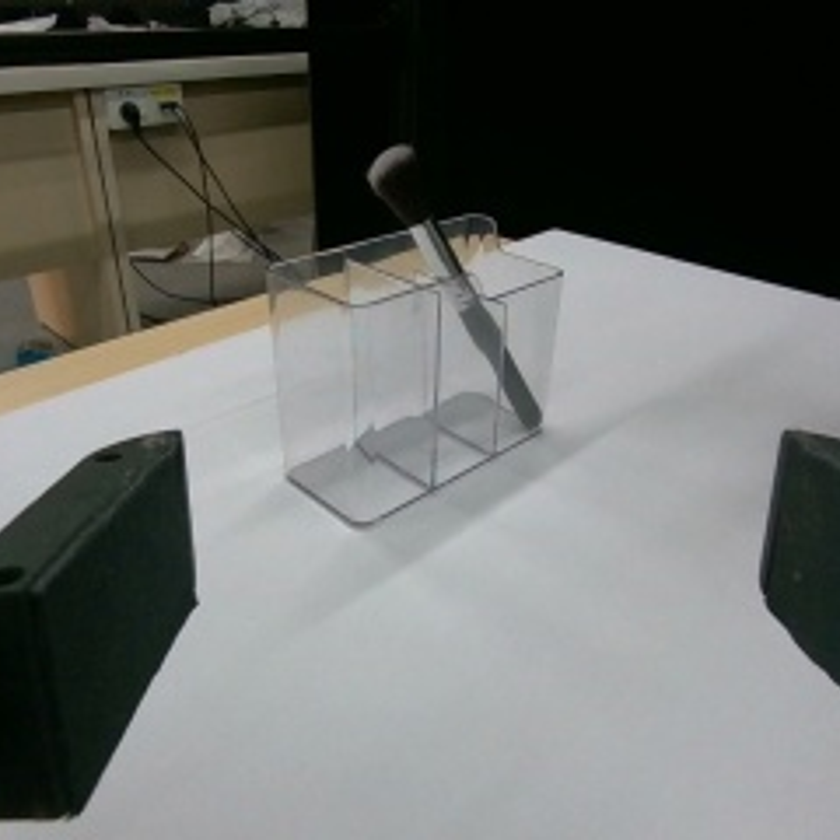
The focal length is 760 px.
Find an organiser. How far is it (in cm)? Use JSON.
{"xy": [411, 393], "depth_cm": 30.9}
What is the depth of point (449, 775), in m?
0.225
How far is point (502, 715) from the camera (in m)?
0.244
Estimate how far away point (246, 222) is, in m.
1.890
